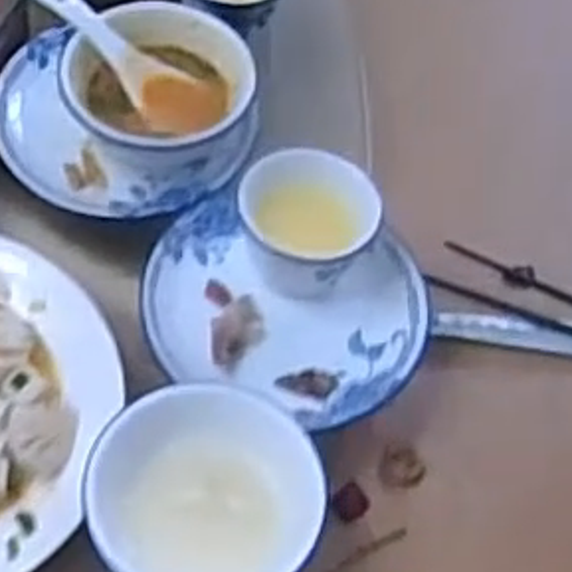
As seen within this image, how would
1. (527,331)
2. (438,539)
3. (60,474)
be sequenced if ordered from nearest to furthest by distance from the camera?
(60,474), (438,539), (527,331)

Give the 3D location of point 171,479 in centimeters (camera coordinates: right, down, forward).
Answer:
(-5.7, 9.6, 55.9)

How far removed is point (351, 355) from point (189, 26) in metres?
0.232

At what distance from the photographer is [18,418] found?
55.7cm

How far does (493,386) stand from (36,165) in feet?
0.963

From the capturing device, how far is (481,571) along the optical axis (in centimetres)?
60.7

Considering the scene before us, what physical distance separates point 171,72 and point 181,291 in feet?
0.469

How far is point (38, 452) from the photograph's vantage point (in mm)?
547

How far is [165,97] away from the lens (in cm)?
68.1

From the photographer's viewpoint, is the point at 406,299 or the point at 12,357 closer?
the point at 12,357

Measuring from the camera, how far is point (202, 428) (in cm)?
57.2

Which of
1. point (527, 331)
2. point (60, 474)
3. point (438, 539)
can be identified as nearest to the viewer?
point (60, 474)

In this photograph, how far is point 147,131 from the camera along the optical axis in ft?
2.209

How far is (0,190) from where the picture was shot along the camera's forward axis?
0.684 m

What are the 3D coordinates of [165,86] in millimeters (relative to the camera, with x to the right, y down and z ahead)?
(-72, -119, 681)

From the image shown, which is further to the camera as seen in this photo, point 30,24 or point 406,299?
point 30,24

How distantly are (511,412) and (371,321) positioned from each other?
9.9 centimetres

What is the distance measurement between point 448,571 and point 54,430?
22.1 cm

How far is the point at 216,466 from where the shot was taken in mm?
572

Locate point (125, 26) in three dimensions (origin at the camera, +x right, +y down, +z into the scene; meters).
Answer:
(-0.099, -0.159, 0.699)

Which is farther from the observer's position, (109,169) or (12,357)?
(109,169)

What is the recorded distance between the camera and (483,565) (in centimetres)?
60.8

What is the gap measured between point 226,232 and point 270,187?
0.161 feet
